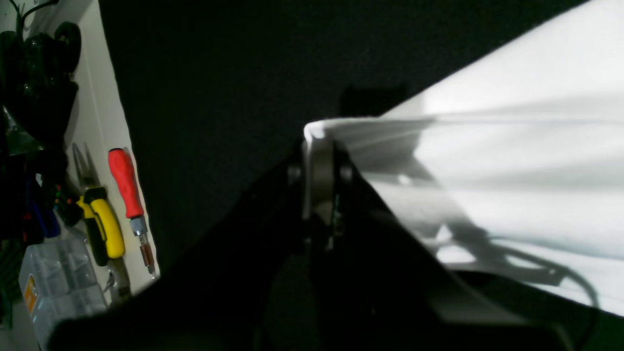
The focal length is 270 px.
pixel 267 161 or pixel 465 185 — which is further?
pixel 267 161

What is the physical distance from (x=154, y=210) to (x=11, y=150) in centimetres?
26.7

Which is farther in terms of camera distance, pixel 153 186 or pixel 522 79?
pixel 153 186

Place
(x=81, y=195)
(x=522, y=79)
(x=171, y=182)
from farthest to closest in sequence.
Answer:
(x=81, y=195) > (x=171, y=182) > (x=522, y=79)

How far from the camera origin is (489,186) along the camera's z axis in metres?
0.12

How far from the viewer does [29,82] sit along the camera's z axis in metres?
0.35

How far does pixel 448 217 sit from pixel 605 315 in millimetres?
71

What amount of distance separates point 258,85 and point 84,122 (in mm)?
331

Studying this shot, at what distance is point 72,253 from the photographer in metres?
0.36

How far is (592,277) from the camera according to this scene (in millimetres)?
107

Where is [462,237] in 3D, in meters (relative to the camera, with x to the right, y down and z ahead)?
(0.073, 0.030, 0.132)

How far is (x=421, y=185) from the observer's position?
0.14 metres

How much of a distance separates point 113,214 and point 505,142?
0.40 m

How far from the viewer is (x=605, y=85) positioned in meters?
0.10

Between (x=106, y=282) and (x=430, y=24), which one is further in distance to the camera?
(x=106, y=282)

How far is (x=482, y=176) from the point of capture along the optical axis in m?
0.12

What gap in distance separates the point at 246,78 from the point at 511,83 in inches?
6.59

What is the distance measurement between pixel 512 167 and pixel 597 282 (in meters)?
0.06

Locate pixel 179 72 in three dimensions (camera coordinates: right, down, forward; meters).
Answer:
(-0.128, -0.099, 0.245)

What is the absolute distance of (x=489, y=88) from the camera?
119mm

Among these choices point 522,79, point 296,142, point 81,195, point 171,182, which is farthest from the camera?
point 81,195

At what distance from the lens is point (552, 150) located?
0.11 m

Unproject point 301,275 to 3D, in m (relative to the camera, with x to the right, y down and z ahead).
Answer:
(-0.011, 0.069, 0.187)
